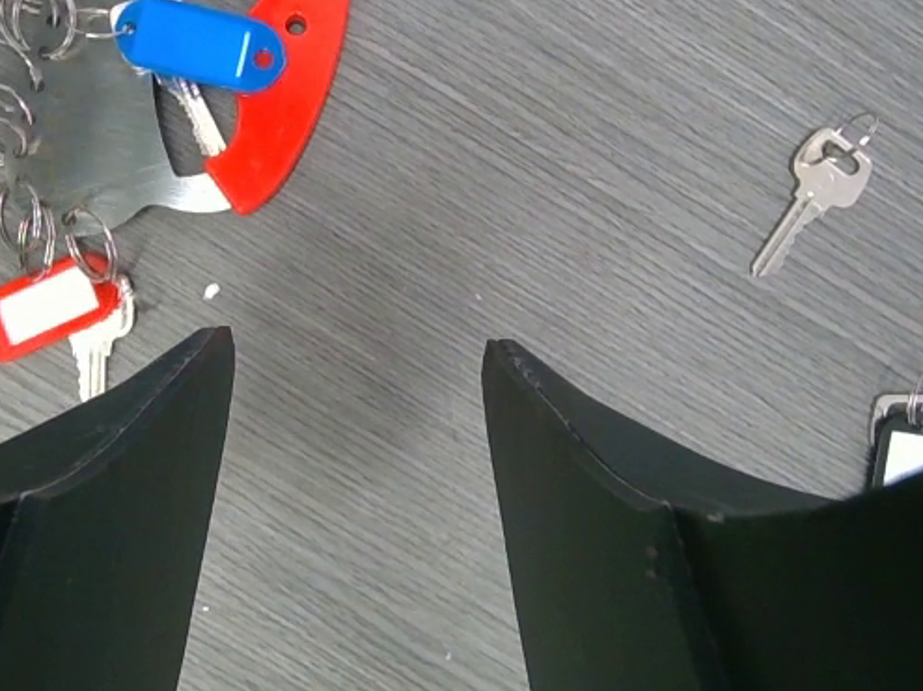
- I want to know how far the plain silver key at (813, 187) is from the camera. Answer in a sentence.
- Measured from the camera, the plain silver key at (813, 187) is 23.0 centimetres away.
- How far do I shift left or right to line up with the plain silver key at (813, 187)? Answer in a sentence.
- The arm's lateral step to align the jaws with the plain silver key at (813, 187) is 14.5 centimetres to the right.
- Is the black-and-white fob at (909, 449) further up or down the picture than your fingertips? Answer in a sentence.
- In the picture, the black-and-white fob at (909, 449) appears further down.
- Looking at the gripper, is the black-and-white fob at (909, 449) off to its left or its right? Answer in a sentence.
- With the gripper as reference, the black-and-white fob at (909, 449) sits to the right.
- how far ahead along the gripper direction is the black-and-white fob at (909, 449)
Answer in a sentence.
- Only counting the approach direction, the black-and-white fob at (909, 449) is forward of the fingertip plane by 2.0 centimetres.
